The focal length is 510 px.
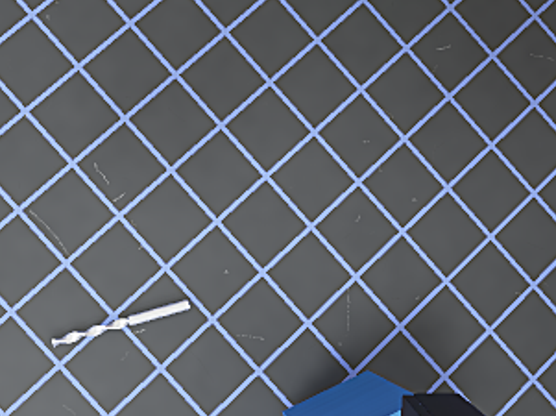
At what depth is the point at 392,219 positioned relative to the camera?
24.1 cm

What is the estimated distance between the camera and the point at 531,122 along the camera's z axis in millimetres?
264

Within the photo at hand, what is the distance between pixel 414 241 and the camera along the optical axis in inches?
9.58

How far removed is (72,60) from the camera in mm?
204

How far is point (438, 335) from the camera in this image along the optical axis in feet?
0.799

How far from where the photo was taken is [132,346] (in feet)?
0.667

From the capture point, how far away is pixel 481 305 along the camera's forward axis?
0.821 feet

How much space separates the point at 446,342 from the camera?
0.801 ft
